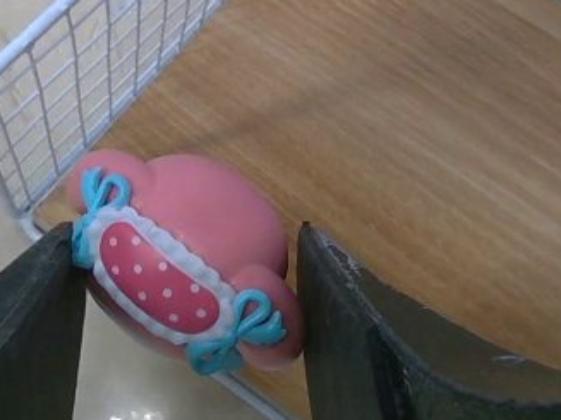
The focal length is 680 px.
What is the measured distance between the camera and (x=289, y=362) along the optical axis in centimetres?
12.9

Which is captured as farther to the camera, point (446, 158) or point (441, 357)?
point (446, 158)

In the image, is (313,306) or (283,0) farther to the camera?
(283,0)

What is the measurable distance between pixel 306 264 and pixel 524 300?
11.3 centimetres

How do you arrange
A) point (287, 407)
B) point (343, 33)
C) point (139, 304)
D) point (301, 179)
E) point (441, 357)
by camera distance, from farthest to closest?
point (343, 33)
point (301, 179)
point (287, 407)
point (139, 304)
point (441, 357)

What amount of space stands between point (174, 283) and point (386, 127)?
0.449ft

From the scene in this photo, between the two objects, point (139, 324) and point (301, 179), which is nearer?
point (139, 324)

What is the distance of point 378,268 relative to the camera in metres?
0.215

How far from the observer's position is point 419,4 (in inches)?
10.08

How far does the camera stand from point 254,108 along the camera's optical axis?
22.7 cm

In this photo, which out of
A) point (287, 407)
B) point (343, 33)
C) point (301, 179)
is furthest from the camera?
point (343, 33)

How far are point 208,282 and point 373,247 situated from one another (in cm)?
10.9

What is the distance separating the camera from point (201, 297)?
116 millimetres

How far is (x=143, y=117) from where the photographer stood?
21.8 centimetres

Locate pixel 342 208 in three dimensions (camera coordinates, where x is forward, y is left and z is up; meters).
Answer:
(0.220, -0.019, 0.001)

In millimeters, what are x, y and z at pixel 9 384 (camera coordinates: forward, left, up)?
(82, 34, -22)

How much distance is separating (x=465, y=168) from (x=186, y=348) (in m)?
0.143

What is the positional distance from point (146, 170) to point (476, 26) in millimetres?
176

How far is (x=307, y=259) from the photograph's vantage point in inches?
5.17

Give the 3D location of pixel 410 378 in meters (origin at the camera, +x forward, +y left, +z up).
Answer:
(0.072, -0.013, -0.017)

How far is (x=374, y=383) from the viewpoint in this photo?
3.28 inches

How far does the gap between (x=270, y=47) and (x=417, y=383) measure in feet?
0.603

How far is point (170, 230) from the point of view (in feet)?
0.384
